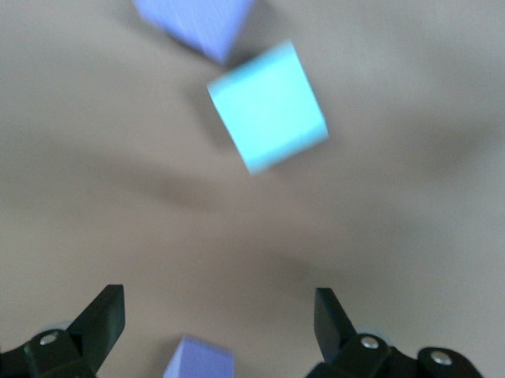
If a level laser beam moves upward across the image from its bottom, which of the purple block at column 203, row 11 or the light blue matte foam cube at column 265, row 100 does it cross first?
1: the light blue matte foam cube
2: the purple block
1

Suppose the image is a map with north at the bottom. Is the purple block at column 203, row 11 north of the light blue matte foam cube at column 265, row 100?
1: yes
2: no
2

